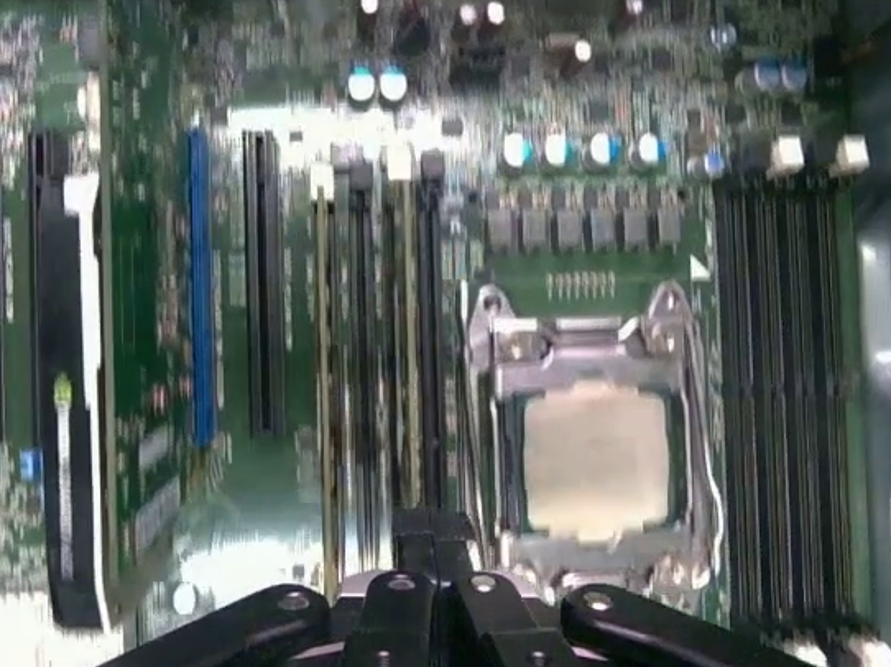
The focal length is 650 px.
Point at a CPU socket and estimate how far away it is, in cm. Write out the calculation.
Pixel: (589, 406)
Edges: (472, 449), (709, 445)
Span in the image = sqrt((709 - 472)^2 + (449 - 445)^2) = 237 px
True span ≈ 7.3 cm
Distance from the camera = focal length * true span / span in the image = 650 * 7.3 / 237 = 20.0 cm
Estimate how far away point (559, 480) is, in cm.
19.1
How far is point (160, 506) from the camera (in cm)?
14.7
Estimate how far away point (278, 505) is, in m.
0.19
